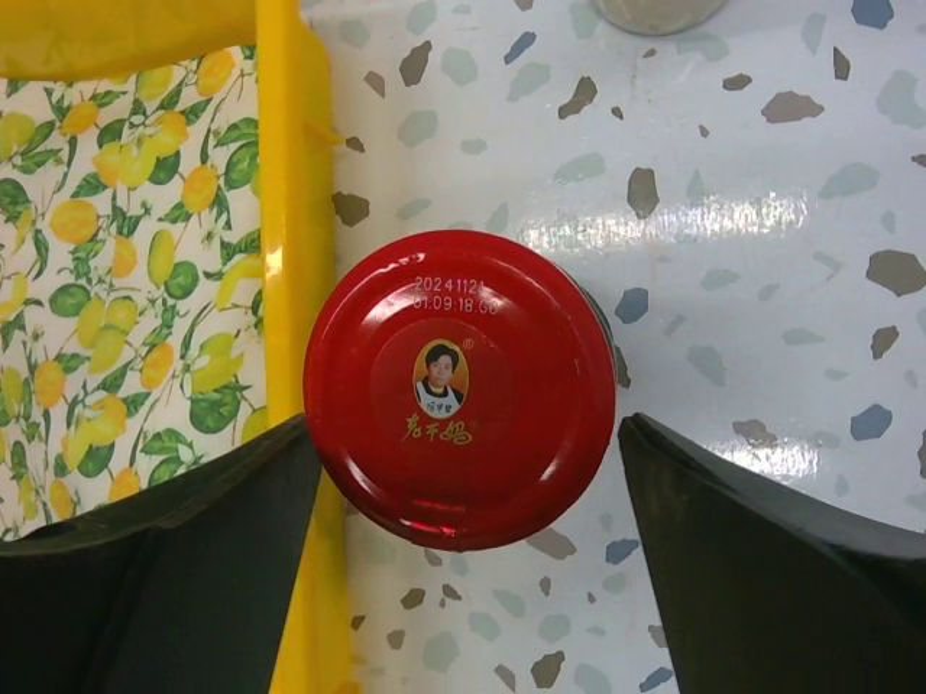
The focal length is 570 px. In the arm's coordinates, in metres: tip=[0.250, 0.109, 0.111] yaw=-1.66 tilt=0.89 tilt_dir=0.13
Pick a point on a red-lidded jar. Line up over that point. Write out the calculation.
Red-lidded jar: at (460, 391)
Going straight down, the gripper lands at: (469, 424)
Error right in the picture ≈ 0.008 m
Error up in the picture ≈ 0.012 m
Picture right, in the arm's axes = (cos(yaw), sin(yaw)) = (cos(-1.66), sin(-1.66)) = (-0.089, -0.996)
Picture up, in the arm's axes = (-sin(yaw), cos(yaw)) = (0.996, -0.089)
Move = error right × picture right + error up × picture up = 0.008 × (-0.089, -0.996) + 0.012 × (0.996, -0.089) = (0.011, -0.009) m
Goal = tip + move = (0.250, 0.109) + (0.011, -0.009) = (0.261, 0.100) m
Distance to move = √(0.011² + (-0.009)²) = 0.014 m
Already lined up (within 0.02 m)? 0.014 < 0.02, so yes
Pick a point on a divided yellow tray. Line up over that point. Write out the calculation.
Divided yellow tray: at (52, 39)
Going straight down, the gripper lands at: (469, 424)
Error right in the picture ≈ -0.209 m
Error up in the picture ≈ 0.157 m
Picture right, in the arm's axes = (cos(yaw), sin(yaw)) = (cos(-1.66), sin(-1.66)) = (-0.089, -0.996)
Picture up, in the arm's axes = (-sin(yaw), cos(yaw)) = (0.996, -0.089)
Move = error right × picture right + error up × picture up = -0.209 × (-0.089, -0.996) + 0.157 × (0.996, -0.089) = (0.175, 0.194) m
Goal = tip + move = (0.250, 0.109) + (0.175, 0.194) = (0.425, 0.303) m
Distance to move = √(0.175² + 0.194²) = 0.261 m
Already lined up (within 0.02 m)? 0.261 ≥ 0.02, so no
